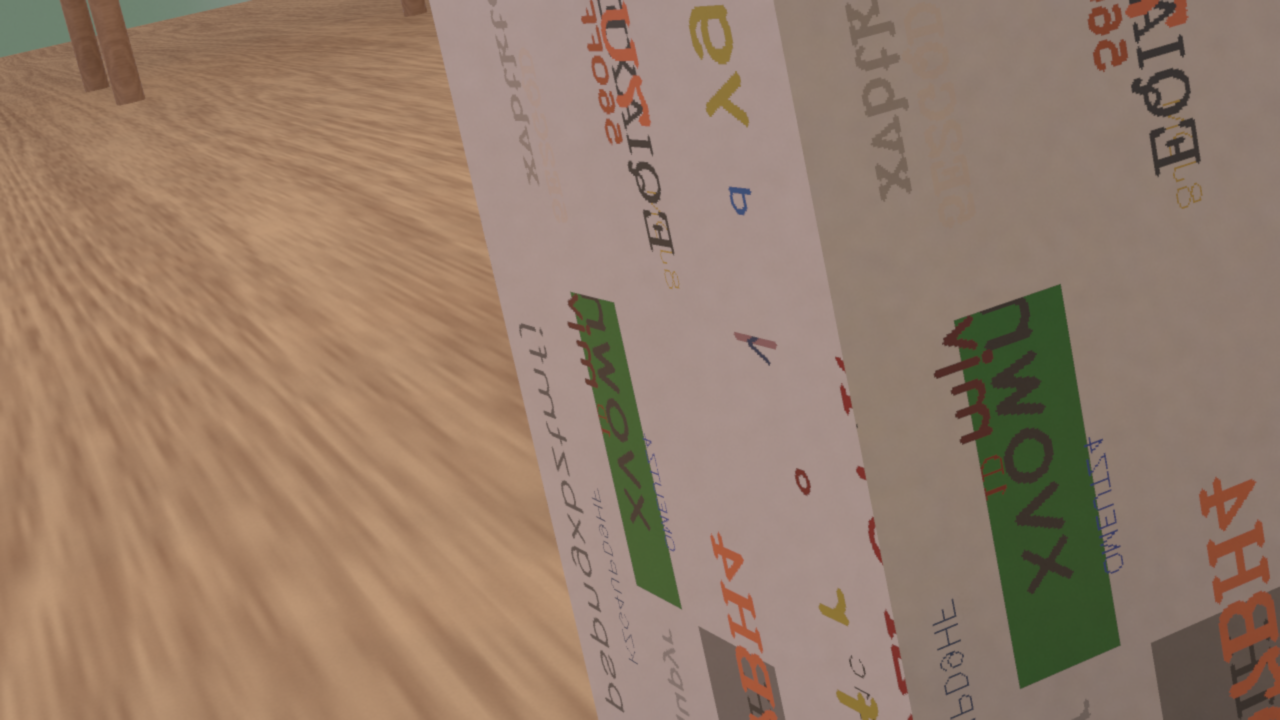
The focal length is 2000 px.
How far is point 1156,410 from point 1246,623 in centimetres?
2.8

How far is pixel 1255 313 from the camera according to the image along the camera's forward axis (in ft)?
0.698

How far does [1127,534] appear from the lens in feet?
0.686

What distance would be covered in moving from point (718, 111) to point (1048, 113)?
33 millimetres

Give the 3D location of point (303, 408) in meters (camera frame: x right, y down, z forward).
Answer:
(-0.088, 0.013, 0.524)

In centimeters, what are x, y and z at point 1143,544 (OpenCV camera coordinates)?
(5.3, 1.9, 21.0)

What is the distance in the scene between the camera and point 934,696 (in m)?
0.201

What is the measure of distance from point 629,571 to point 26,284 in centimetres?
65.8

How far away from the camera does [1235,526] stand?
0.706ft

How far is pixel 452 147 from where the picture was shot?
1.013 metres

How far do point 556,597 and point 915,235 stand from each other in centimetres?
16.7

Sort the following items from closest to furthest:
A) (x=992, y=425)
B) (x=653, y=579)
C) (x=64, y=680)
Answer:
1. (x=992, y=425)
2. (x=653, y=579)
3. (x=64, y=680)

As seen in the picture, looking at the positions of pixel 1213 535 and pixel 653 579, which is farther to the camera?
pixel 653 579

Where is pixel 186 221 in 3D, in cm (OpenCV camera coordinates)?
(-21.6, -6.6, 95.2)

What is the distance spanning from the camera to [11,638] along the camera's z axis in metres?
0.388

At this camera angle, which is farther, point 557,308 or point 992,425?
point 557,308

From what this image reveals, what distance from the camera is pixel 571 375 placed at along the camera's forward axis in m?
0.258

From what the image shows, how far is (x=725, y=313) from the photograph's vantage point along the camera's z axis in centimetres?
21.1

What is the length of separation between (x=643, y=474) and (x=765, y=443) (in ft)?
0.119

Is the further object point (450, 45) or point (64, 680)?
point (64, 680)

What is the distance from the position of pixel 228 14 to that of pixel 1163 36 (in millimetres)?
3887

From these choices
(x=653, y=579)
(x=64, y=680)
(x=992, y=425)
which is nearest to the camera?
(x=992, y=425)

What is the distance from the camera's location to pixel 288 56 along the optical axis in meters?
2.100
